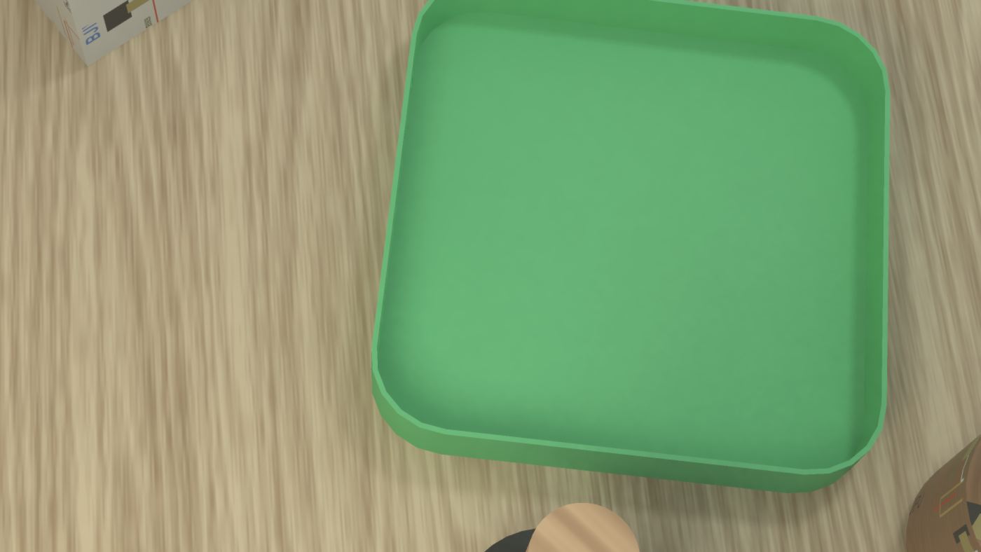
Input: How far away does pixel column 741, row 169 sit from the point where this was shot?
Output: 760 mm
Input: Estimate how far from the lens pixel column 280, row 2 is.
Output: 778 mm
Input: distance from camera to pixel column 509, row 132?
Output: 759 mm
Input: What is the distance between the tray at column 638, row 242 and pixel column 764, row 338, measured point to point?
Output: 67 mm
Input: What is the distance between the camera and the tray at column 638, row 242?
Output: 744 mm
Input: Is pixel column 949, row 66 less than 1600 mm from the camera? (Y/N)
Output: Y
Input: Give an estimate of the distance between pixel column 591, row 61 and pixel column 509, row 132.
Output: 52 mm
